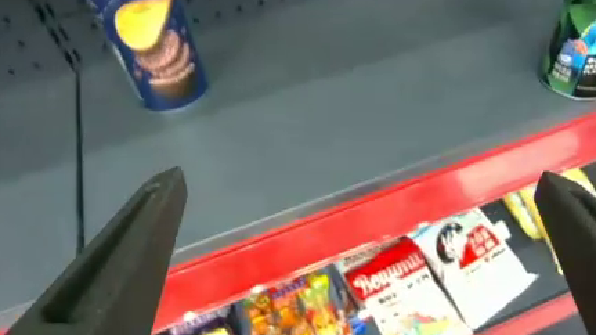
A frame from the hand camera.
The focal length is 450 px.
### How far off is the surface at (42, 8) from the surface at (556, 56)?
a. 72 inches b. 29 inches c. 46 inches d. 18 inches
d

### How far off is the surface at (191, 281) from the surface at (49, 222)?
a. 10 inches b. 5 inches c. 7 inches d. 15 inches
b

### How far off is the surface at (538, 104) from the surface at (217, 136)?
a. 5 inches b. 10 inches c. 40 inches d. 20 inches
b

